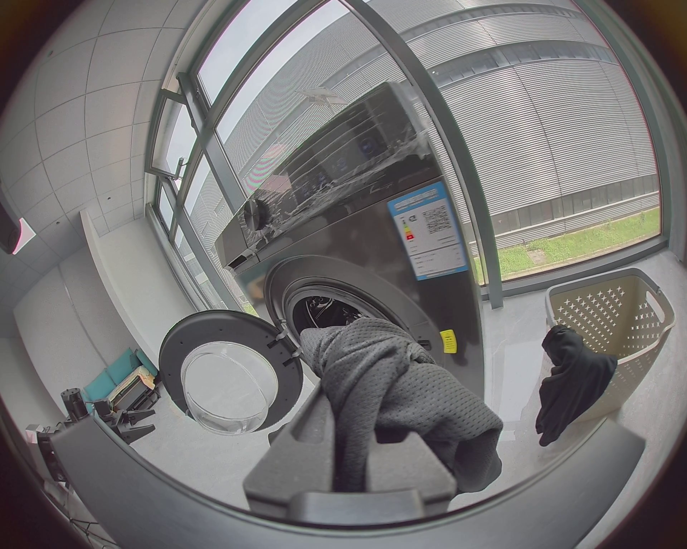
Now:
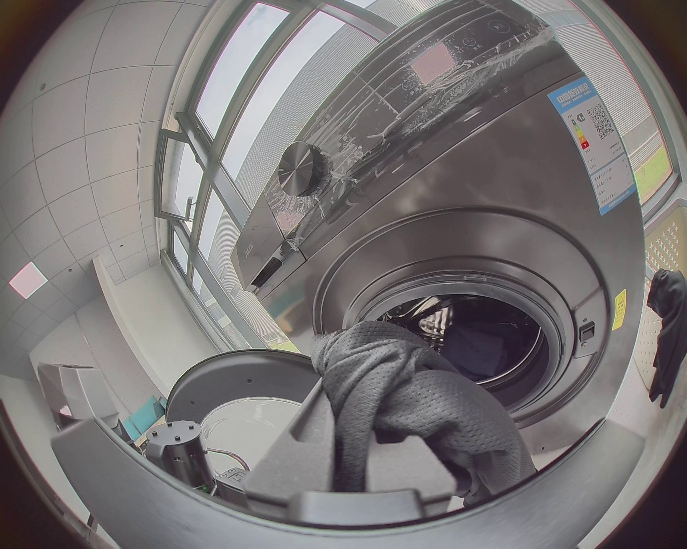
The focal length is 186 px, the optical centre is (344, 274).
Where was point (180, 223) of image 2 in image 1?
[168, 180]
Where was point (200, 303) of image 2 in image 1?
[180, 258]
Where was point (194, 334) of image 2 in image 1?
[172, 289]
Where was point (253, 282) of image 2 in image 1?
[229, 265]
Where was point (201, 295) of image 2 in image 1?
[181, 249]
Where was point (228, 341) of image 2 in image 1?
[204, 297]
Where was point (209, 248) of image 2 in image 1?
[193, 204]
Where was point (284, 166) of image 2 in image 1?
[248, 208]
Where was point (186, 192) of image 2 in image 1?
[178, 153]
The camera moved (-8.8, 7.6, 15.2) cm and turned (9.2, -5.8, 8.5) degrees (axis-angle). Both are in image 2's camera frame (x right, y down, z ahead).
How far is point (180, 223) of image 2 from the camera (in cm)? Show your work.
Match in image 1: (168, 180)
Lens distortion: too large to triangulate
Estimated depth ≈ 214.5 cm
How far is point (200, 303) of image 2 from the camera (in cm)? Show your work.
Match in image 1: (180, 258)
Lens distortion: too large to triangulate
Estimated depth ≈ 297.7 cm
